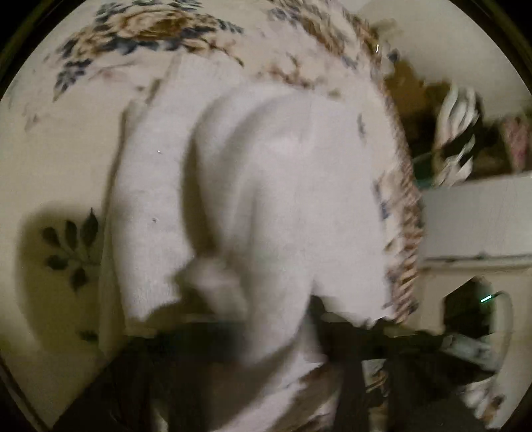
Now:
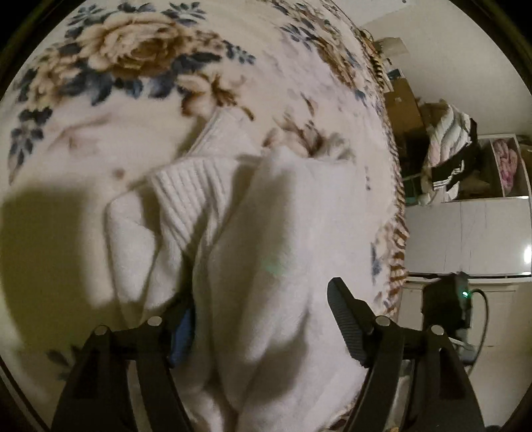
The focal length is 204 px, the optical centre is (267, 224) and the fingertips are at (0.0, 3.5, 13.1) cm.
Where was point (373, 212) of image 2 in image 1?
[373, 156]
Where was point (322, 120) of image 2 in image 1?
[307, 72]
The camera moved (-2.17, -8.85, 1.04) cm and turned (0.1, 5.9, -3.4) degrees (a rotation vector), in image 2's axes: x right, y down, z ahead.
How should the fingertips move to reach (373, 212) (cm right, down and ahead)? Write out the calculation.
Same point in image 1: (373, 156)
Lens distortion: too large to triangulate
Depth ≈ 30.3 cm
Right of the camera ≈ 17.5 cm
Down from the camera ≈ -2.1 cm
From the fingertips = (right, down, depth) - fingertips = (17.5, -2.1, 30.3) - (0.0, 3.5, 13.1) = (17.5, -5.6, 17.2) cm
Between the fingers? no
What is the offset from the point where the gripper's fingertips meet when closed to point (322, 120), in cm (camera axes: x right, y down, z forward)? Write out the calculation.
Same point in image 1: (307, 72)
Lens distortion: too large to triangulate
Depth ≈ 23.0 cm
Right of the camera ≈ 7.1 cm
Down from the camera ≈ -13.4 cm
From the fingertips = (right, down, depth) - fingertips = (7.1, -13.4, 23.0) - (0.0, 3.5, 13.1) = (7.1, -16.9, 9.9) cm
Between the fingers? no
